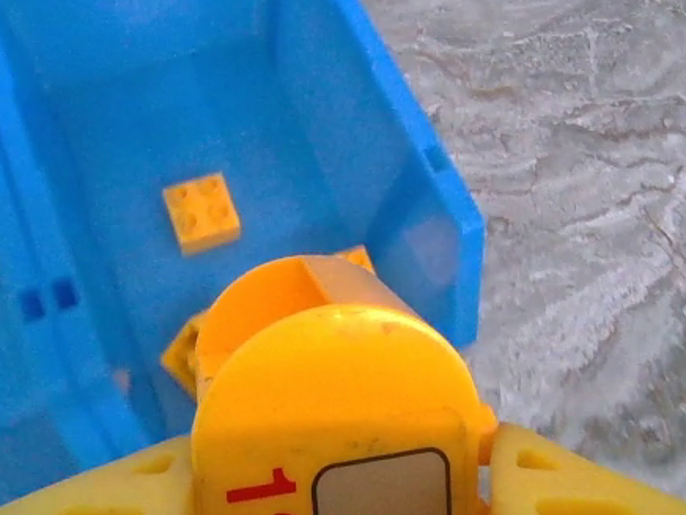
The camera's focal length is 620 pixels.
Operator: The spot at (92,70) is it farther from camera than the spot at (27,194)?
Robot: yes
Operator: The small square orange-yellow studded brick at (202,211) from the bright blue three-compartment plastic tray at (444,200), distance?
Robot: 137 millimetres
Operator: distance from the spot at (564,407) to the spot at (584,492)?
Robot: 277 millimetres
